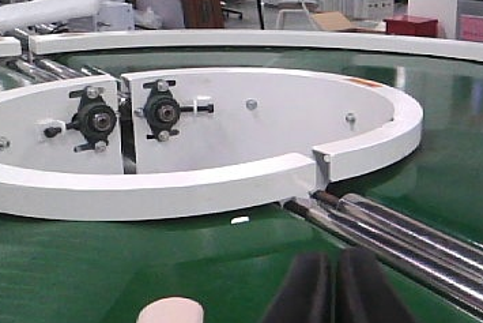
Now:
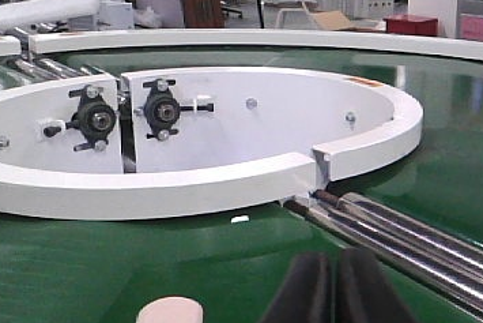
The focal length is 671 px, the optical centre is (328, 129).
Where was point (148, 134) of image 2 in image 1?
[149, 135]
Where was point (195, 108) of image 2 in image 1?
[195, 108]
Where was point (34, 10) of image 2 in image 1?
[34, 11]
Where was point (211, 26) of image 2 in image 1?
[211, 27]
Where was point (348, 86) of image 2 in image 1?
[348, 87]
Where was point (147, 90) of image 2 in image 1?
[147, 91]
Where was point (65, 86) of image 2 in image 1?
[66, 87]
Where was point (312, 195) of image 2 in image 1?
[312, 196]
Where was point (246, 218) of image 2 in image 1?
[247, 219]
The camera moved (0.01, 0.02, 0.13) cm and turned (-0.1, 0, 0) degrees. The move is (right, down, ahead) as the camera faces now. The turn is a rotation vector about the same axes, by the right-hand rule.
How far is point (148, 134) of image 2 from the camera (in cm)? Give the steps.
In image 1: (149, 135)
Lens distortion: small
Corrected for the turn = (149, 135) rotated by (0.1, 0, 0) degrees = (149, 134)
Parallax in x = 149 - 148 = 1 px, too small to triangulate
Estimated depth: about 114.5 cm
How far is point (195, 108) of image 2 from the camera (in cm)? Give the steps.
In image 1: (195, 108)
Lens distortion: small
Corrected for the turn = (195, 108) rotated by (0.1, 0, 0) degrees = (195, 107)
Parallax in y = 107 - 108 = -1 px, too small to triangulate
Estimated depth: about 116.5 cm
